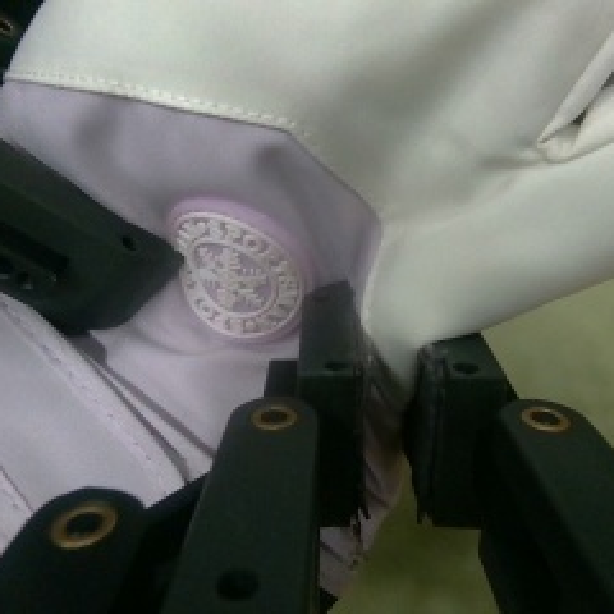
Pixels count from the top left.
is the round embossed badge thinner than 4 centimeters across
yes
